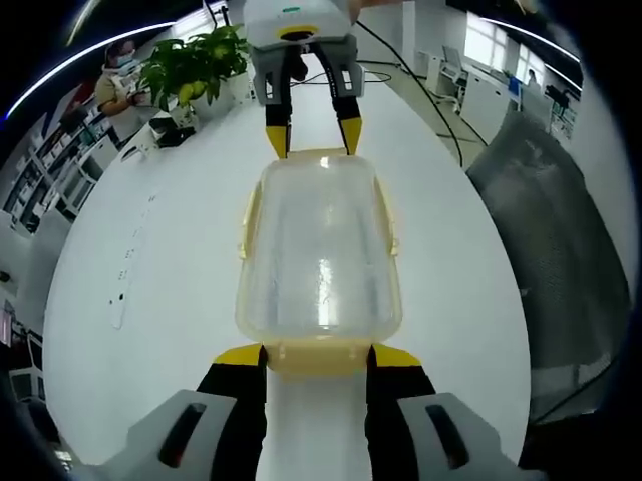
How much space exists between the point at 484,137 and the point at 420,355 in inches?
113.22

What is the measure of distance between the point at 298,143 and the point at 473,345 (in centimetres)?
40.9

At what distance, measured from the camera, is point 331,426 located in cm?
14.5

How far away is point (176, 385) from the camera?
0.17 metres

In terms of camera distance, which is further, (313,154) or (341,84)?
(313,154)

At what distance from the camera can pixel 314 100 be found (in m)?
0.47

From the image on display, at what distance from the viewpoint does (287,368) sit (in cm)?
11.0

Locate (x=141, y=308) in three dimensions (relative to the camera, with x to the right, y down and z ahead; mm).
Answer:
(-248, 85, 215)

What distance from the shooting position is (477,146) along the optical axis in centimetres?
167.9

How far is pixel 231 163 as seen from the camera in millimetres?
345

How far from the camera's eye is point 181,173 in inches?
14.03

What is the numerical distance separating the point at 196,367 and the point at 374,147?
0.42 meters

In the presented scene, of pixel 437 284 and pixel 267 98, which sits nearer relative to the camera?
pixel 267 98

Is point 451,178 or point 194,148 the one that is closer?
point 451,178

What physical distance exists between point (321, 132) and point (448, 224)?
28.7 centimetres

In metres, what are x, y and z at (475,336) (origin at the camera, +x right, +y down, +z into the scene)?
(0.175, 0.097, 0.170)

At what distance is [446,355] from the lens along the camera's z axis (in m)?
0.17

